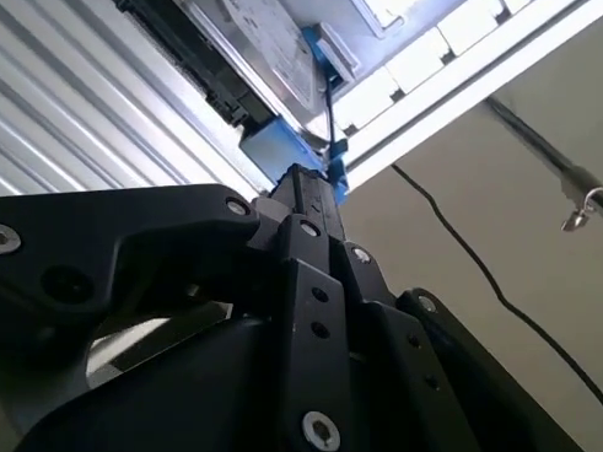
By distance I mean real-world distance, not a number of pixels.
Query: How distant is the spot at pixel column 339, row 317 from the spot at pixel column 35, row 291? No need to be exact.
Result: roughly 5 centimetres
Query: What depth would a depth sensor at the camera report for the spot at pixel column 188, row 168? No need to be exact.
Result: roughly 35 centimetres
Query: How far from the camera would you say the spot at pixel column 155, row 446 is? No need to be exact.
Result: roughly 6 centimetres
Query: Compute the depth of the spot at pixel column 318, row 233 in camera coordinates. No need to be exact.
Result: roughly 12 centimetres
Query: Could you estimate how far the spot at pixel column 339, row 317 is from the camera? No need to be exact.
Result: roughly 9 centimetres
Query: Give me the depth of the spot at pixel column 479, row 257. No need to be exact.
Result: roughly 143 centimetres
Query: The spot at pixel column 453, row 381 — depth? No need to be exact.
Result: roughly 10 centimetres
